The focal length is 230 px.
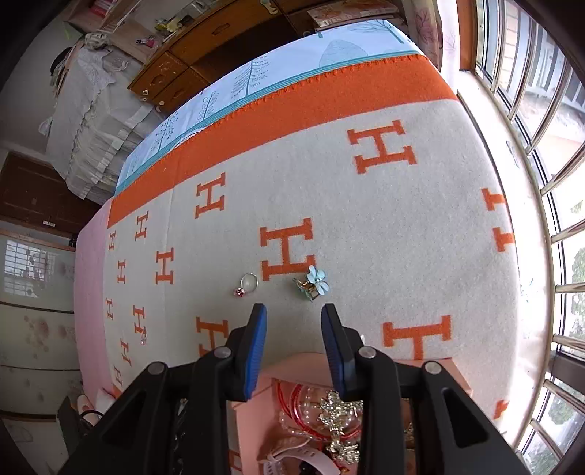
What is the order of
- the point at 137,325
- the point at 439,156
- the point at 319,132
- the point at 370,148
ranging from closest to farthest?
1. the point at 439,156
2. the point at 370,148
3. the point at 319,132
4. the point at 137,325

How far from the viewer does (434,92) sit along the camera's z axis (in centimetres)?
12.8

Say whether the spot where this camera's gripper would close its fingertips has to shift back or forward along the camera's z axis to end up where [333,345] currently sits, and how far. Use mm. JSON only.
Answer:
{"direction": "back", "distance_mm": 43}

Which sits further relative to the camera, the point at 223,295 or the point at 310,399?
the point at 223,295

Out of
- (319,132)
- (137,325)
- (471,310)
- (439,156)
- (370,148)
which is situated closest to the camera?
(471,310)

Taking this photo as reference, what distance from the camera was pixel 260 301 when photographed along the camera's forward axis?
17.3cm

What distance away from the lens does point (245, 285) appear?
0.595ft

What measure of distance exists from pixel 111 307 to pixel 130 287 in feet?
0.418

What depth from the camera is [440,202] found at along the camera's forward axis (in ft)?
0.401

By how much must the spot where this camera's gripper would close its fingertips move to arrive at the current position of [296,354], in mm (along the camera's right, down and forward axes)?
(1, 37, 19)

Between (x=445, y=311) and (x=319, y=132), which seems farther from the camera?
(x=319, y=132)

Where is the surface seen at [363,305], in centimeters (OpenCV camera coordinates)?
(4.6, 3.5, 13.7)

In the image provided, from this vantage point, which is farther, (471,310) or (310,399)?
(310,399)

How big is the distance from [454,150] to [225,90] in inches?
12.42

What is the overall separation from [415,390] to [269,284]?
129 millimetres

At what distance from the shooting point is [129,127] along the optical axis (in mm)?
862

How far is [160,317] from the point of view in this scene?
0.237 metres

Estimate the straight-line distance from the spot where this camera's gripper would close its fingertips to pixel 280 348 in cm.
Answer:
4.8

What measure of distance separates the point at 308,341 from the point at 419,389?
0.316 feet

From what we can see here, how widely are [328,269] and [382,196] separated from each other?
0.063 metres

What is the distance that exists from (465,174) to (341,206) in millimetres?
96

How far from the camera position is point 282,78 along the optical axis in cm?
21.1

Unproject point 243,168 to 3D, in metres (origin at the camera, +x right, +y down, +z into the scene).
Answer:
(-0.049, -0.082, 0.206)

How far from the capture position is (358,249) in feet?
0.474

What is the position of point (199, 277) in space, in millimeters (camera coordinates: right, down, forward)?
(-94, 26, 209)

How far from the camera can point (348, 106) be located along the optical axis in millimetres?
164

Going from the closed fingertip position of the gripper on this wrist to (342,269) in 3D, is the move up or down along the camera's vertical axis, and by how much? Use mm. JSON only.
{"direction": "up", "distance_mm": 25}
